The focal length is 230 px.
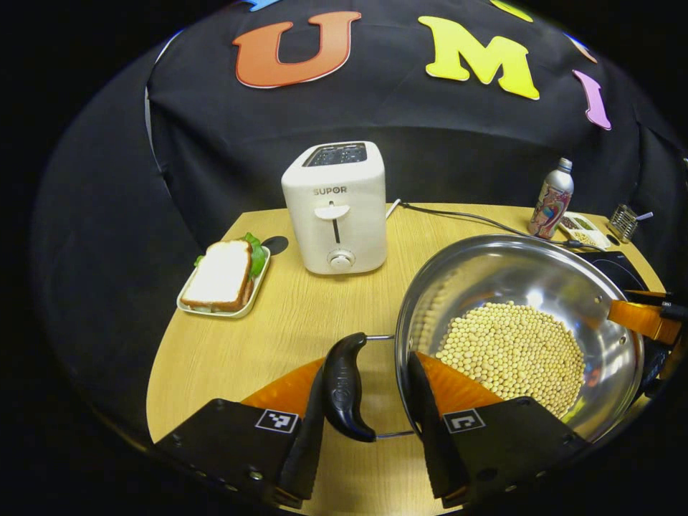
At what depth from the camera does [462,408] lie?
0.212 ft

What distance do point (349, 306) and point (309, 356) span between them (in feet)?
0.278

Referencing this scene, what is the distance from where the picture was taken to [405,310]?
0.141m

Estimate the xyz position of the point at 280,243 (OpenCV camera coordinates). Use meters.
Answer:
(-0.109, -0.028, 0.381)

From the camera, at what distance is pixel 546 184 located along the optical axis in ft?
0.889

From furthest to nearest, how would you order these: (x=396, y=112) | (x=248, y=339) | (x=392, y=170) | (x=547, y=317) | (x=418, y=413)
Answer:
(x=392, y=170) > (x=396, y=112) > (x=248, y=339) > (x=547, y=317) > (x=418, y=413)

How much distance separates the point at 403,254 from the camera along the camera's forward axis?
337mm

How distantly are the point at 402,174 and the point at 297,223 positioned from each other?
0.361 m

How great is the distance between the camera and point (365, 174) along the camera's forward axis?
0.222 m

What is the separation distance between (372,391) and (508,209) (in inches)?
19.69

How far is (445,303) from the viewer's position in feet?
0.616

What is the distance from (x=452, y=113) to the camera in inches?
15.41

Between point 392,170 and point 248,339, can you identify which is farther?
point 392,170

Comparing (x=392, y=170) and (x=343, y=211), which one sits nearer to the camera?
(x=343, y=211)

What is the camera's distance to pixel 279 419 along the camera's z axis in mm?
63

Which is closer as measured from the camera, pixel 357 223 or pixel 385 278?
pixel 357 223

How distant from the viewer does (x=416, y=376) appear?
100 mm

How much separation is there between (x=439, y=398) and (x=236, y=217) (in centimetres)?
61.1

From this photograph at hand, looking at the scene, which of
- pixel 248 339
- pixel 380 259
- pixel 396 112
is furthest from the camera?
pixel 396 112

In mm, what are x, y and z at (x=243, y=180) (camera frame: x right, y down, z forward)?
(-255, -213, 501)

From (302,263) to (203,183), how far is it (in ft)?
1.310

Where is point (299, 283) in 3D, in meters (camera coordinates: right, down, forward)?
(-0.062, 0.039, 0.308)

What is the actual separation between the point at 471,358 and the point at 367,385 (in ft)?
0.339
